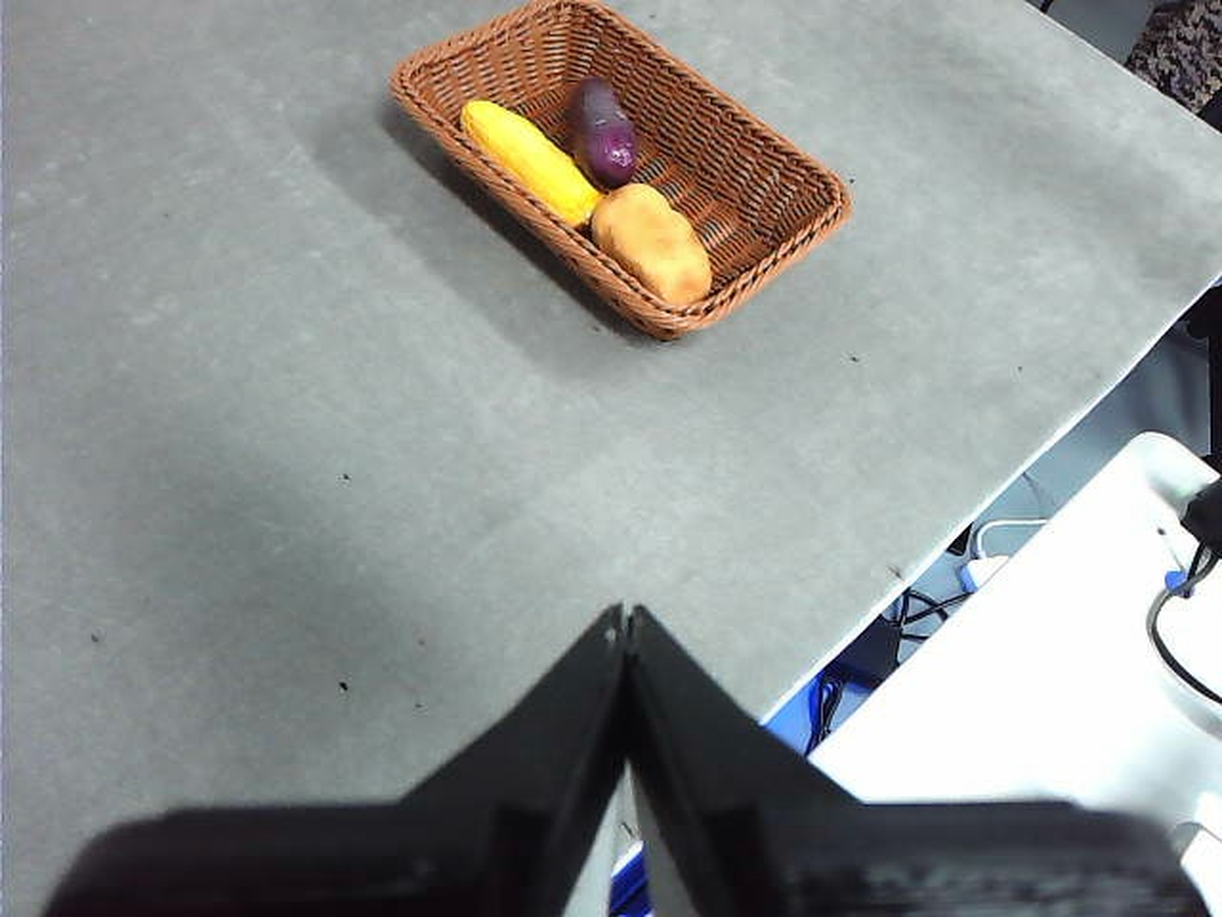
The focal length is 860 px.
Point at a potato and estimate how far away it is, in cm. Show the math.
Location: (638, 230)
Opposite edges: (605, 196), (704, 294)
Size in the image = sqrt((704 - 605)^2 + (294 - 196)^2) = 139 px
Actual size: about 9.0 cm
Distance from the camera = focal length * actual size / size in the image = 860 * 9.0 / 139 = 55.7 cm
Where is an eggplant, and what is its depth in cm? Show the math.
Location: (604, 134)
Opposite edges: (573, 136), (632, 129)
Size in the image = sqrt((632 - 573)^2 + (136 - 129)^2) = 59 px
Actual size: about 4.0 cm
Distance from the camera = focal length * actual size / size in the image = 860 * 4.0 / 59 = 58.3 cm
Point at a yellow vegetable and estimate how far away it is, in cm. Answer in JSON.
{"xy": [503, 132], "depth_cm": 58.7}
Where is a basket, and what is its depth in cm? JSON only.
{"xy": [757, 199], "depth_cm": 63.1}
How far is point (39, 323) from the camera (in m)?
0.516
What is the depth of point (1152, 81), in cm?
146.9
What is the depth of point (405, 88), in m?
0.576
